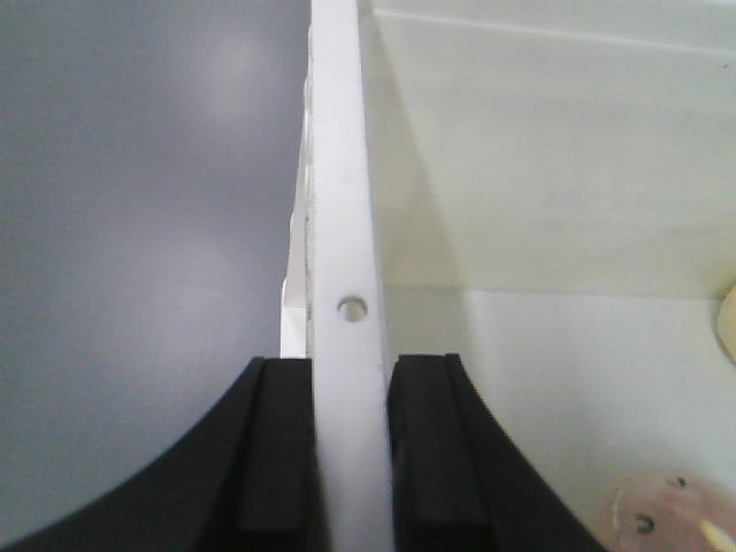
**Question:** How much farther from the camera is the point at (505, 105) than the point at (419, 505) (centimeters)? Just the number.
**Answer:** 17.2

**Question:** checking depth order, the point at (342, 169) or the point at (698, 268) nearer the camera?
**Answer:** point at (342, 169)

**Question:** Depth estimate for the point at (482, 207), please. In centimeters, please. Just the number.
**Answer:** 31.3

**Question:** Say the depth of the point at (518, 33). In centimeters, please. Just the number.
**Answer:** 21.3

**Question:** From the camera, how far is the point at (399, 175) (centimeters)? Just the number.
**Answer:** 28.6

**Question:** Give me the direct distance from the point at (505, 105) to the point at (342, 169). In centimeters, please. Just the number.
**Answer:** 13.3

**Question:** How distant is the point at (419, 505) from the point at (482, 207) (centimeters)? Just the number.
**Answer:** 25.6

